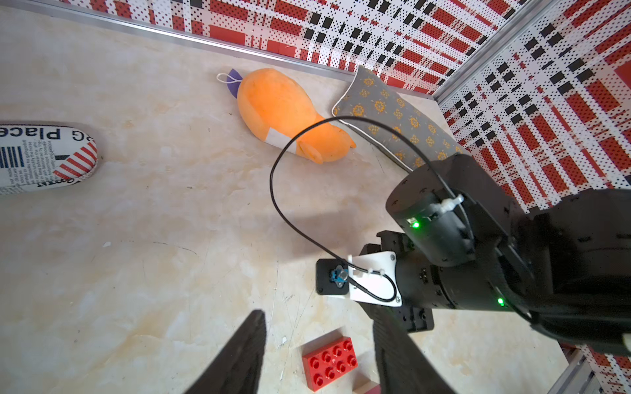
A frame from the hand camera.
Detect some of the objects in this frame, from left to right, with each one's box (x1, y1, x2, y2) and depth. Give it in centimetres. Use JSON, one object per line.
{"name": "orange plush toy", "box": [228, 69, 356, 164], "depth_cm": 30.5}
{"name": "red toy brick", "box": [302, 337, 358, 392], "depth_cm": 26.3}
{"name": "gray patterned pillow", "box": [332, 66, 469, 171], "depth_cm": 47.0}

